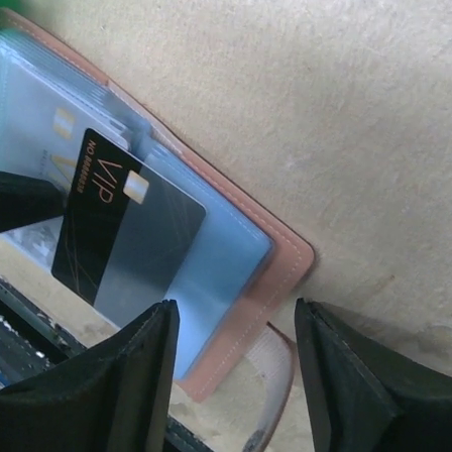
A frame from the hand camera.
Horizontally speaking, does the black card at <133, 219> need to move left or right to be in the middle of the image? -> Right.
left or right: which way does the card holder at <288, 260> go to reach the black card at <133, 219>? -> Left.
